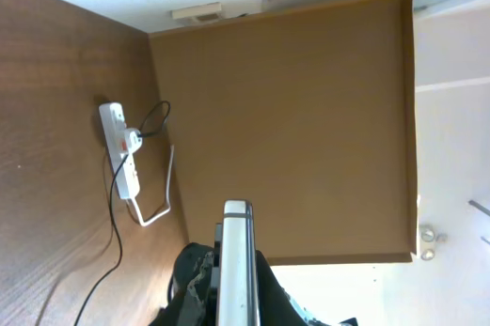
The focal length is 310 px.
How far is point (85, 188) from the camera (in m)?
0.536
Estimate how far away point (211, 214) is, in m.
1.093
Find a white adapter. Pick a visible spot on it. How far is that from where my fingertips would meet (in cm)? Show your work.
Where the fingertips would meet: at (234, 265), depth ≈ 9.5 cm
White adapter: at (125, 142), depth ≈ 60.9 cm
Ahead = object depth - fingertip depth = 60.9 - 9.5 = 51.4 cm
Right of the fingertips ≈ -22.2 cm
Down from the fingertips ≈ -6.4 cm
Total distance = √(ahead² + right² + down²) = √(51.4² + (-22.2)² + (-6.4)²) = 56.4 cm
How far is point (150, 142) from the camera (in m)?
0.869
